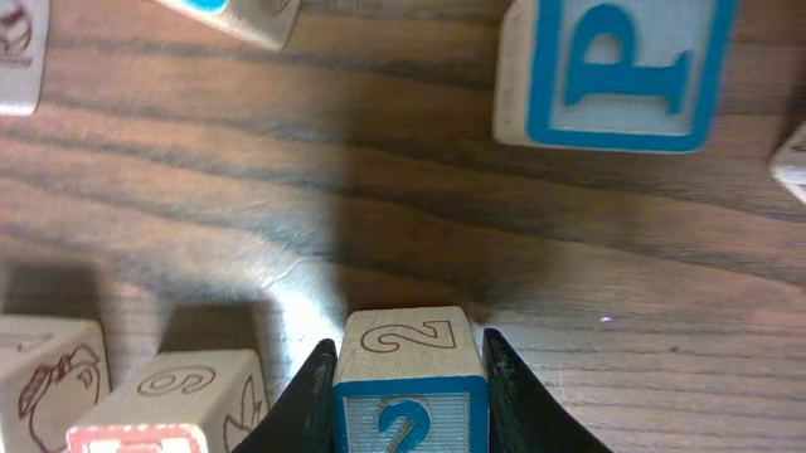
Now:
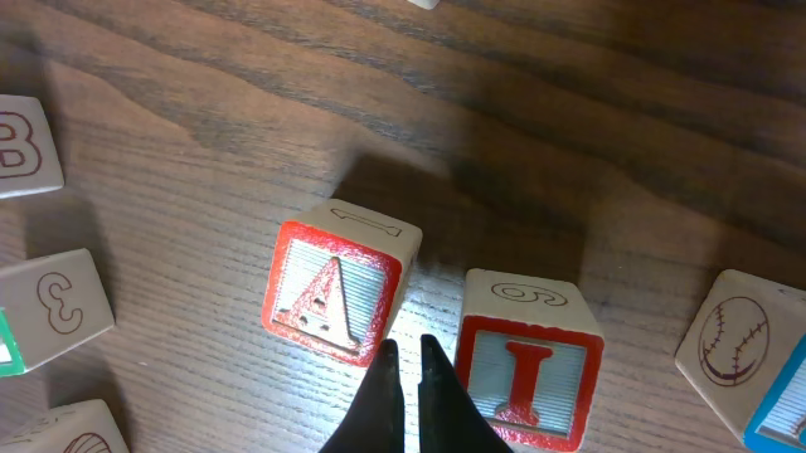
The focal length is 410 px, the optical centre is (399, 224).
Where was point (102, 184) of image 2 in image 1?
out of view
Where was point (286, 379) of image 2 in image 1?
out of view
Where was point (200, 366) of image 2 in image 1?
out of view
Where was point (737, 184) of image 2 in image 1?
[361, 230]
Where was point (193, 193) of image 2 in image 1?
out of view
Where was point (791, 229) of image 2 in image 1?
[420, 262]
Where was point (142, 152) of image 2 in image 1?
out of view
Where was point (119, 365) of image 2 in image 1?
out of view
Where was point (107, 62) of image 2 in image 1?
out of view
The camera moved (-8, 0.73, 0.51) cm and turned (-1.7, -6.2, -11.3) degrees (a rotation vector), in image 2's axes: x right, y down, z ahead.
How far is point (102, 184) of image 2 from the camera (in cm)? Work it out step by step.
Match in image 1: out of view, so can't triangulate
Depth ≈ 13.3 cm
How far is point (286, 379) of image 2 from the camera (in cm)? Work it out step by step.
Match in image 1: out of view, so can't triangulate
Depth ≈ 13.6 cm
